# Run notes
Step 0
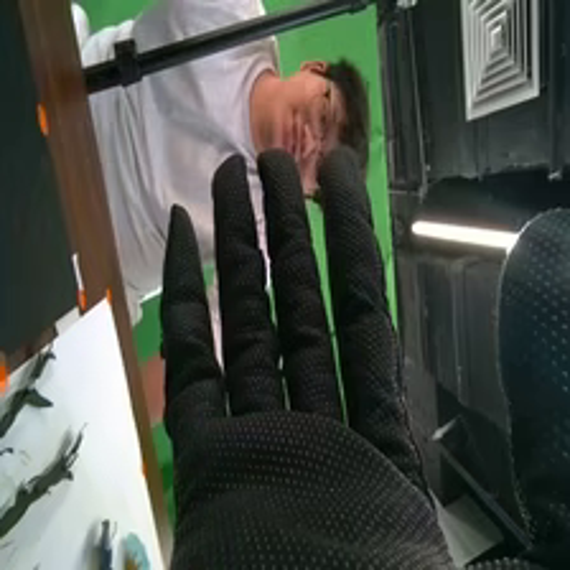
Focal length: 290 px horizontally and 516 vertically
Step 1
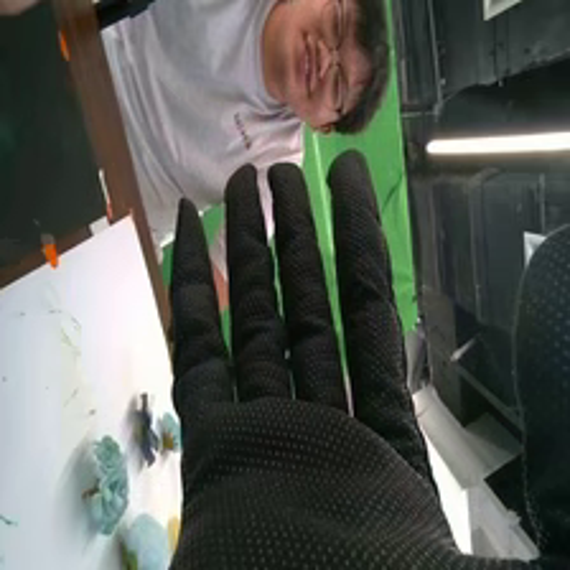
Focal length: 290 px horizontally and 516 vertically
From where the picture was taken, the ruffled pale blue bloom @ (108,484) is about twenty-three centimetres away.
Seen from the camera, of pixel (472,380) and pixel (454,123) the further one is pixel (472,380).
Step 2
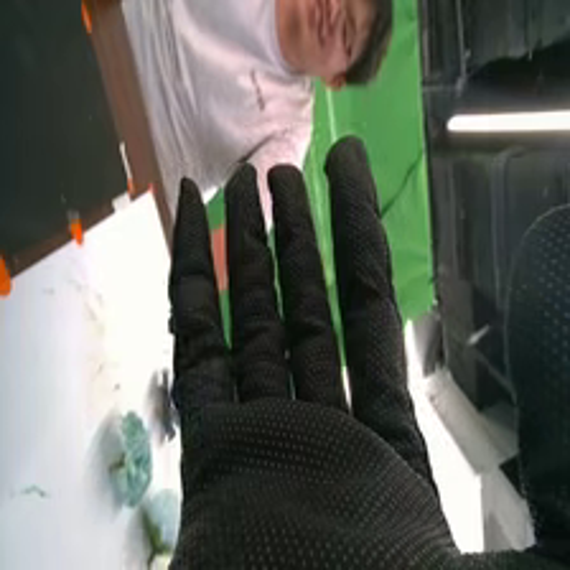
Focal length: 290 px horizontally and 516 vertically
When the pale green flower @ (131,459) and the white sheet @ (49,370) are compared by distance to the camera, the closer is the white sheet.
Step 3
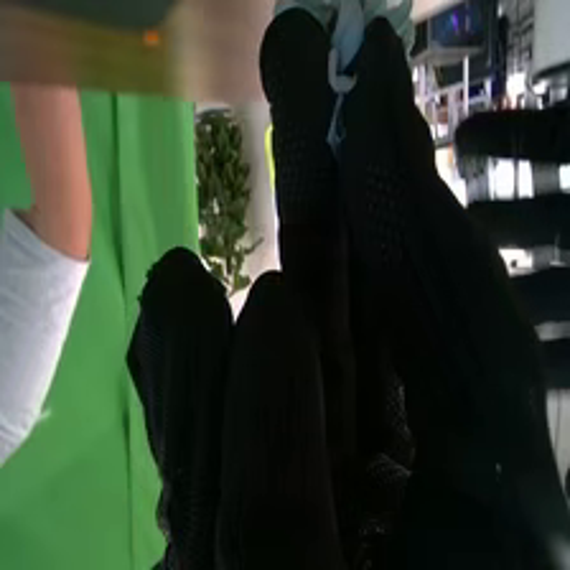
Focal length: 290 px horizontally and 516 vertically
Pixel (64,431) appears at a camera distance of eighty-nine centimetres.
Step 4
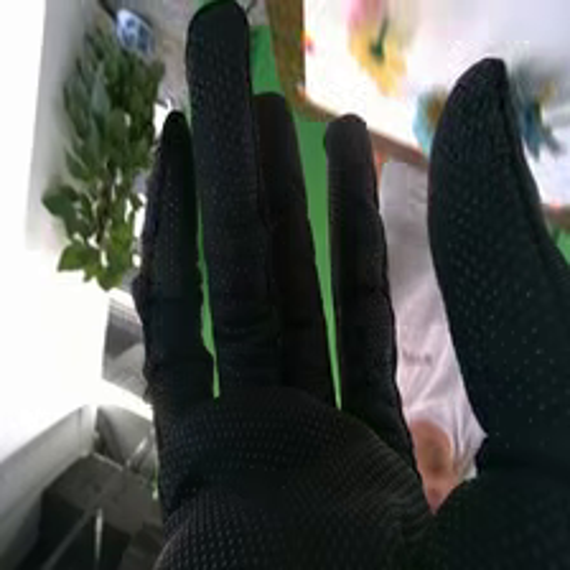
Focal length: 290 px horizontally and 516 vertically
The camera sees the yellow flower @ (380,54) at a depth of twenty-two centimetres.
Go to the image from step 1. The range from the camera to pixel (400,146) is one hundred forty-four centimetres.
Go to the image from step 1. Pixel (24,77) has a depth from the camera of twenty-six centimetres.
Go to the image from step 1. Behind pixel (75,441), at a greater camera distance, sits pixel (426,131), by two hundred fourteen centimetres.
